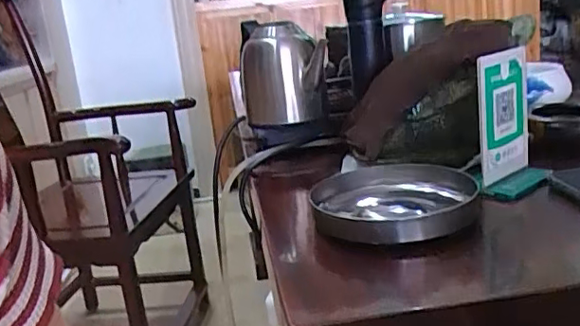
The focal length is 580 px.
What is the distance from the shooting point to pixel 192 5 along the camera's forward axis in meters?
2.309

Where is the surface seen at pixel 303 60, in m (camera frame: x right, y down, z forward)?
(0.021, -0.159, 0.900)

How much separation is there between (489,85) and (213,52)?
1.773 metres

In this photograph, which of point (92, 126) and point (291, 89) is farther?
point (92, 126)

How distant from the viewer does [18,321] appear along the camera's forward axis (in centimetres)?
29.3

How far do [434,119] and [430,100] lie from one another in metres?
0.032

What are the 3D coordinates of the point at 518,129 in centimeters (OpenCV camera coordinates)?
(29.0, -4.3, 73.8)

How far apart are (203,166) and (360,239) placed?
5.994 feet

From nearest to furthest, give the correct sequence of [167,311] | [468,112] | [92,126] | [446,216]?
[446,216] < [468,112] < [92,126] < [167,311]

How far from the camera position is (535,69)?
1082 millimetres

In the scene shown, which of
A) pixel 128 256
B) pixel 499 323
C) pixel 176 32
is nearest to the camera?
pixel 499 323

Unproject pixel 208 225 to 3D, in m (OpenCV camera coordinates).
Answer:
(-0.332, 0.254, 2.385)

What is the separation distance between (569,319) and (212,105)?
218.1 cm

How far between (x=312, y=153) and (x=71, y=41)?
175.7 centimetres

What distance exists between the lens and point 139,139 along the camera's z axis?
2.337m

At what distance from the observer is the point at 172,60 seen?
2.340 metres

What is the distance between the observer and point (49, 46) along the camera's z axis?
225.3cm

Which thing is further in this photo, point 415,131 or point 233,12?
point 233,12

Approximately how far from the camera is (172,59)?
233.7 centimetres

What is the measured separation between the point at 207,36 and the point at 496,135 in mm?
1777

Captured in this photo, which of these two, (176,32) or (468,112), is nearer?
(468,112)

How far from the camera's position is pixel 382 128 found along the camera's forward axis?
0.802 m

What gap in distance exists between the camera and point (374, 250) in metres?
0.575
